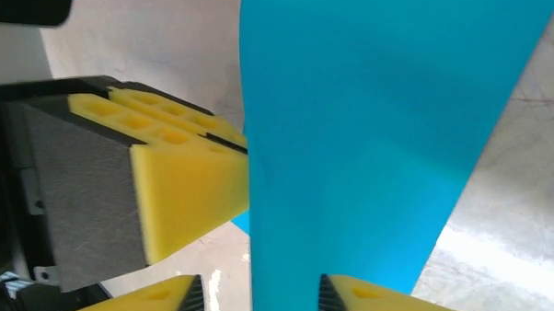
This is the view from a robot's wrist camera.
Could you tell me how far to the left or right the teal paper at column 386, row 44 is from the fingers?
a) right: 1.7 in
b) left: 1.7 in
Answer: a) right: 1.7 in
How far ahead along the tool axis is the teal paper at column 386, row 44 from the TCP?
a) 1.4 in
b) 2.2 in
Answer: b) 2.2 in
